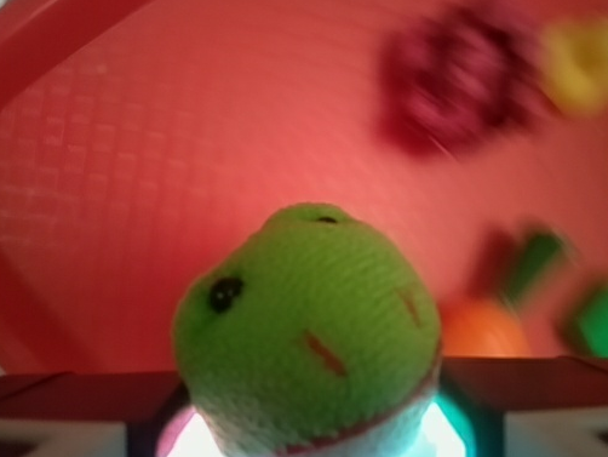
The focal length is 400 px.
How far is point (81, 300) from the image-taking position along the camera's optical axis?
12.9 cm

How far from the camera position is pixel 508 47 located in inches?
4.92

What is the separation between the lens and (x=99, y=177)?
13.0 centimetres

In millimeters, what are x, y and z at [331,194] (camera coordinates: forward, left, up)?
(145, -10, 12)

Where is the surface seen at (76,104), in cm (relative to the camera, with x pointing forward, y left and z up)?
(12.9, 7.5, 4.1)

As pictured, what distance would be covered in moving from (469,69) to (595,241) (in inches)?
4.02

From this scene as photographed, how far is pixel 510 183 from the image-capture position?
15.8 cm

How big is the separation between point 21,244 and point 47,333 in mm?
31

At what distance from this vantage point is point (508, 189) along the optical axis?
0.519 ft

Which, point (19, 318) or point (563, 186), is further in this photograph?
point (563, 186)

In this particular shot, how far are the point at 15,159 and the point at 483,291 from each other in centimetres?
17.5

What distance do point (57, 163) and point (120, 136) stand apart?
0.022 meters

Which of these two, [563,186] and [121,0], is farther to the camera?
[563,186]

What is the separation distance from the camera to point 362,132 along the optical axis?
14.7cm

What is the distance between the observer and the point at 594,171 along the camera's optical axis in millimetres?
167

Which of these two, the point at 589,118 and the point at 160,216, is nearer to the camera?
the point at 160,216

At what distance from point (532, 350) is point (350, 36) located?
0.143 m

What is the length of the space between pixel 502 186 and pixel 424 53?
62 millimetres

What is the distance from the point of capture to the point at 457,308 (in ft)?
0.477

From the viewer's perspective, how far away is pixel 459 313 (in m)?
0.142

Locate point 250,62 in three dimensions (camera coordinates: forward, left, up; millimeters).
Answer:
(139, 19, 57)
